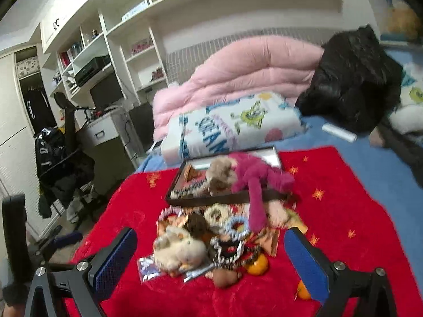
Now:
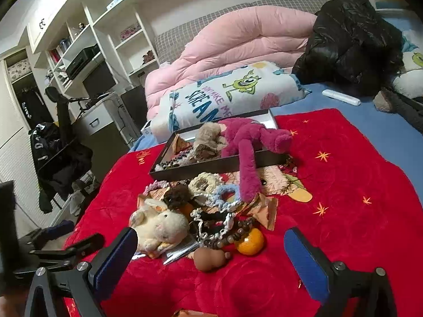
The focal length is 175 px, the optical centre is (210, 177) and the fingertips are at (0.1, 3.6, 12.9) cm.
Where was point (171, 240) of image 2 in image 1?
[193, 262]
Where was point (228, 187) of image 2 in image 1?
[239, 219]
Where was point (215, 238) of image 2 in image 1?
[230, 261]
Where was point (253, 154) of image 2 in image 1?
[261, 192]
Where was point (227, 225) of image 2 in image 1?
[239, 251]
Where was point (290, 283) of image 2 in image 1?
[288, 296]
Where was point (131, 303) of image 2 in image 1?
[154, 314]
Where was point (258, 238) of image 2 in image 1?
[263, 262]
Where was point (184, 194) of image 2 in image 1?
[204, 225]
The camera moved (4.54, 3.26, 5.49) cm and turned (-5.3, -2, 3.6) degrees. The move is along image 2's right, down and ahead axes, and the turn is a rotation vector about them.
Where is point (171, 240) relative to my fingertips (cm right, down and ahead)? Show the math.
In image 1: (193, 262)
Lens distortion: small
With the camera's turn undone = (193, 262) rotated by (5.3, 2, -3.6) degrees = (204, 243)
Parallax in x = 204 - 171 = 33 px
Pixels from centre = 204 - 210 = -6 px
Depth = (focal length * move right - pixels from centre * move ahead) / parallax = (175 * 4.54 - (-6) * 5.49) / 33 = (794.5 - (-32.94)) / 33 = 827.44 / 33 = 25.1 cm
Right of the camera ≈ -5.9 cm
Down from the camera ≈ 9.6 cm
Offset = (right, down, depth) - fingertips = (-5.9, 9.6, 25.1) - (0.1, 3.6, 12.9) = (-6.0, 6.0, 12.2) cm
Would the fingertips close on that exact spot? no
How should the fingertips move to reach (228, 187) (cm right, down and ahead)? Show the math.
In image 1: (239, 219)
Lens distortion: small
With the camera's turn undone = (239, 219) rotated by (5.3, 2, -3.6) degrees = (247, 200)
Parallax in x = 247 - 228 = 19 px
Pixels from centre = 247 - 210 = 37 px
Depth = (focal length * move right - pixels from centre * move ahead) / parallax = (175 * 4.54 - 37 * 5.49) / 19 = (794.5 - 203.13) / 19 = 591.37 / 19 = 31.1 cm
Right of the camera = (x - centre x) * depth / focal length = (228 - 210) * 31.1 / 175 = 3.2 cm
Down from the camera = (y - centre y) * depth / focal length = (187 - 177) * 31.1 / 175 = 1.8 cm
Offset = (right, down, depth) - fingertips = (3.2, 1.8, 31.1) - (0.1, 3.6, 12.9) = (3.1, -1.8, 18.2) cm
Would the fingertips close on that exact spot? no
